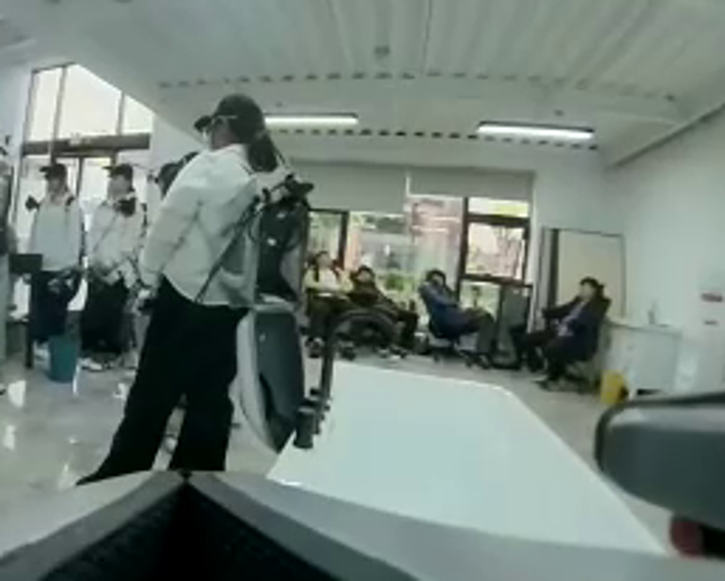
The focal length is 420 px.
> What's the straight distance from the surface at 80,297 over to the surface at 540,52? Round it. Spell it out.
Four hundred thirty-seven centimetres
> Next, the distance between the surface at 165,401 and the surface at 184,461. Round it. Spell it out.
Twenty-nine centimetres
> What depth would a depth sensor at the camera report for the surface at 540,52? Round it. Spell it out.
Three hundred fifty-four centimetres
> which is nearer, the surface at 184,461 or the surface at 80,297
The surface at 184,461
